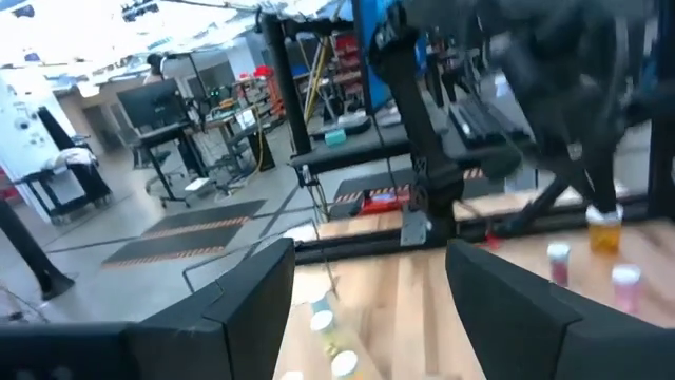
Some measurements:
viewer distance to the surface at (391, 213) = 83 cm
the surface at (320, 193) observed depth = 120 cm
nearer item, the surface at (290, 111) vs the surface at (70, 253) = The surface at (290, 111)
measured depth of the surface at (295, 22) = 93 cm
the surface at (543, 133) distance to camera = 36 cm
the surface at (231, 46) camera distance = 492 cm
